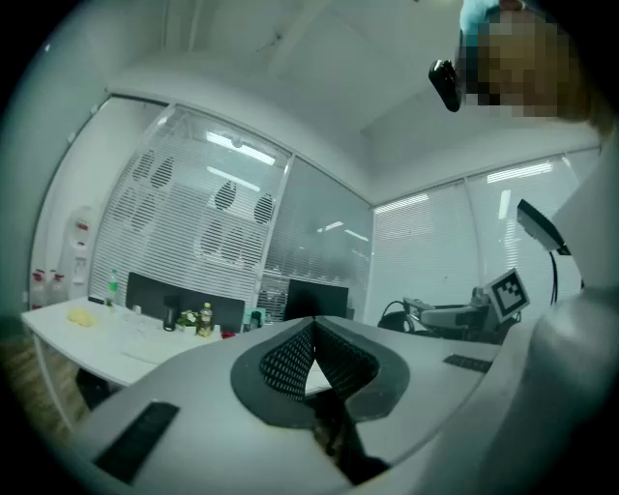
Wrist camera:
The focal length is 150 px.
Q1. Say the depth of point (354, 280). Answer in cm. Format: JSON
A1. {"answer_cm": 154.6}

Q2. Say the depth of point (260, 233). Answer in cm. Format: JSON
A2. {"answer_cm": 107.9}

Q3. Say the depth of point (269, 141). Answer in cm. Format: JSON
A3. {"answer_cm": 113.3}

